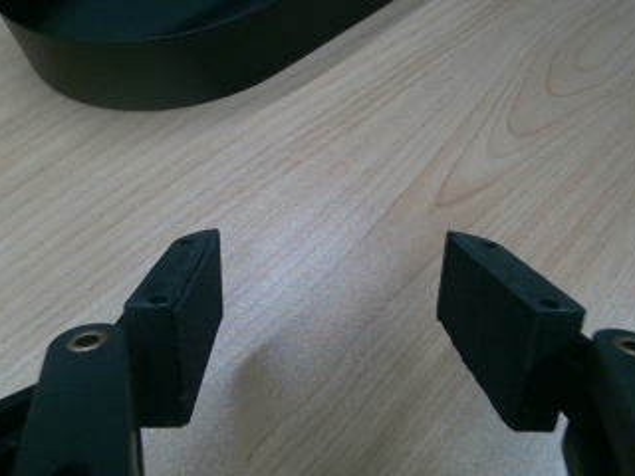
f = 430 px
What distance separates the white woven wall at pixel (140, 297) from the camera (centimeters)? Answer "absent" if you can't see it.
absent

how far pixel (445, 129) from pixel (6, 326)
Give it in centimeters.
~16.3 cm

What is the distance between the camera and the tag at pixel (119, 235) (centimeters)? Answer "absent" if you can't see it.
absent

